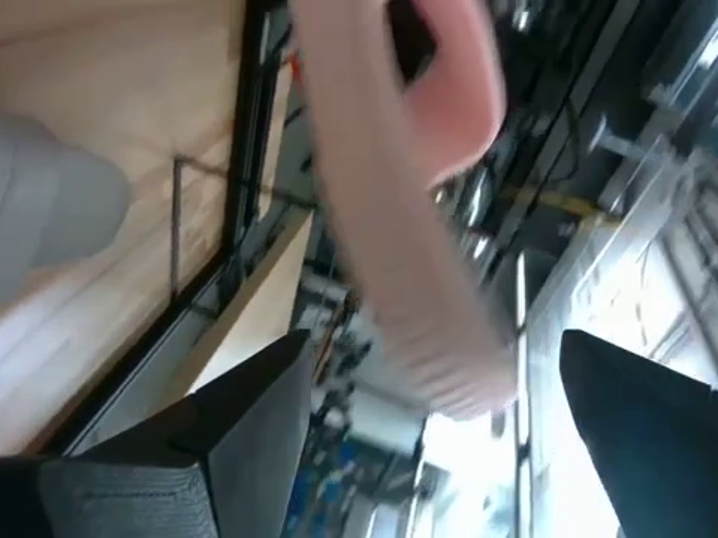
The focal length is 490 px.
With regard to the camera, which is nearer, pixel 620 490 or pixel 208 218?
pixel 620 490

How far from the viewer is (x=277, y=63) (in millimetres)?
603

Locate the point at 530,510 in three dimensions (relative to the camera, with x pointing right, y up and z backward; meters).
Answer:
(1.059, -1.492, -2.930)

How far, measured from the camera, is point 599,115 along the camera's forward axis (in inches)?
128.60

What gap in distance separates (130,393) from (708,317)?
7.701 ft

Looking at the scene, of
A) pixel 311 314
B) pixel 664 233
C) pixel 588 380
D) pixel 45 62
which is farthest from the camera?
pixel 311 314

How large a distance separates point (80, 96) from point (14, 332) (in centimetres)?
17.6

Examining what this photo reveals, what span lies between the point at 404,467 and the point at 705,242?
9.671ft

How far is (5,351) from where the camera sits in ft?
1.229

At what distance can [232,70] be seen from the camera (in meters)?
0.552

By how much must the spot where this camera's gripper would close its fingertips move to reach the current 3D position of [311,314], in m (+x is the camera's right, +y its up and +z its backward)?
(-0.393, -0.352, -3.934)

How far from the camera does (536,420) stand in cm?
332.6

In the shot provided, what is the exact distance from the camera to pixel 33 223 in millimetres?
254

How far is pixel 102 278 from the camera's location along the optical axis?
460 millimetres

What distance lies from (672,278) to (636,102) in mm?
1447

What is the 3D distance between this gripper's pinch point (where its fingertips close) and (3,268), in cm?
24.1

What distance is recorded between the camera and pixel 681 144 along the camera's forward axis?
89.52 inches

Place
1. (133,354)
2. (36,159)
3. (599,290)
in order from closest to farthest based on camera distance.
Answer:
(36,159), (133,354), (599,290)

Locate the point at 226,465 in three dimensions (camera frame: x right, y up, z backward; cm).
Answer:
(-1.6, -2.5, -6.3)

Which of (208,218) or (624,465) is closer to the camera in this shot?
(624,465)

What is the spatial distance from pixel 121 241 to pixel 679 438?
1.581 ft

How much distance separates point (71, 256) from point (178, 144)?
0.184 metres

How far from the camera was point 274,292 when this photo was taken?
46.1cm

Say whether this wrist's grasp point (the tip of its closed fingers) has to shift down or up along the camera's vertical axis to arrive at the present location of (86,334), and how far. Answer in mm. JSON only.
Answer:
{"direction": "down", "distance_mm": 42}

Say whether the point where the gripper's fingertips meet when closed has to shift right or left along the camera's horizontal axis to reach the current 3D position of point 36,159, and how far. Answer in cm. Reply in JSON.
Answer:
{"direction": "left", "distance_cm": 17.3}

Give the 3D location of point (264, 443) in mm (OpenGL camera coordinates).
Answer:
(-14, -26, -75)

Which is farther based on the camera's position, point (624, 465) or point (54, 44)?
point (54, 44)
